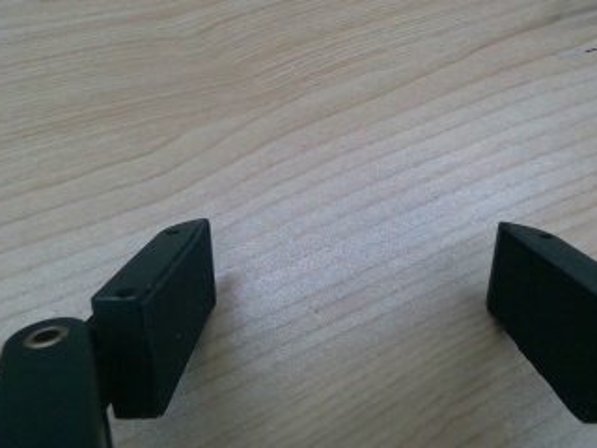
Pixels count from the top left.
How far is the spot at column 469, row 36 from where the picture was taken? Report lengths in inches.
6.2

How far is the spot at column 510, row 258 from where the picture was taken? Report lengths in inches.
3.3

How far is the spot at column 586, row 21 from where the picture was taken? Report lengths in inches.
6.3

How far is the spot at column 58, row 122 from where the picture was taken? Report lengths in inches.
5.6

